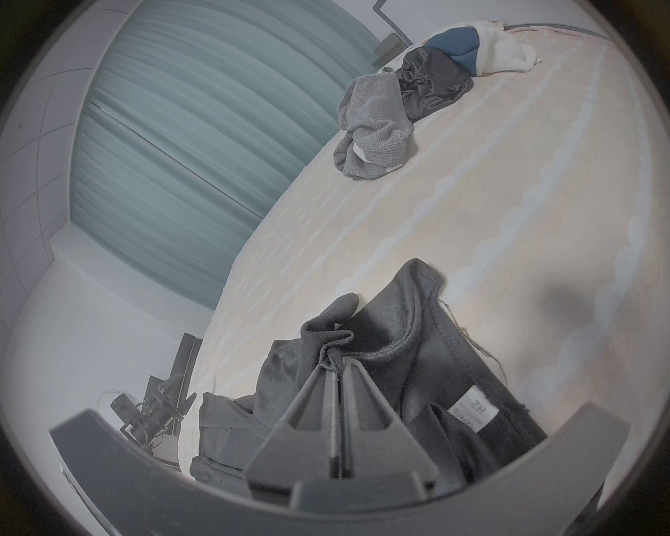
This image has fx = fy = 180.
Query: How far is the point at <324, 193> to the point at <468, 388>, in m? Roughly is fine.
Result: 0.42 m.
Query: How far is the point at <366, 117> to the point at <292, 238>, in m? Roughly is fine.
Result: 0.28 m.
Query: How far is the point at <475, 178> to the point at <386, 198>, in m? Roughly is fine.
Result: 0.11 m.
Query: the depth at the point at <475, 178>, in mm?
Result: 125 mm.
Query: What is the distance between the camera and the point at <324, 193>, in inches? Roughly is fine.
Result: 16 in.
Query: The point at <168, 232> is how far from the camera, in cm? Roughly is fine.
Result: 136 cm.
